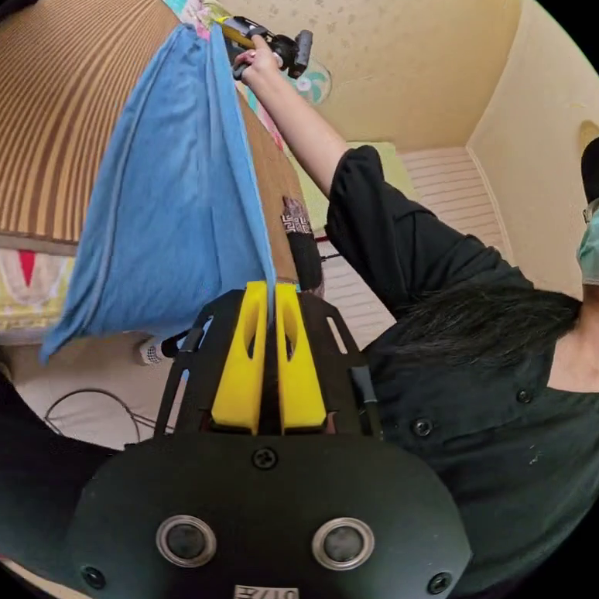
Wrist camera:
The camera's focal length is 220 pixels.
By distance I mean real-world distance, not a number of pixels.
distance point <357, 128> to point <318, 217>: 104.6 centimeters.
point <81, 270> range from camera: 16.8 centimeters.
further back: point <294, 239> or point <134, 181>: Point <294, 239>.
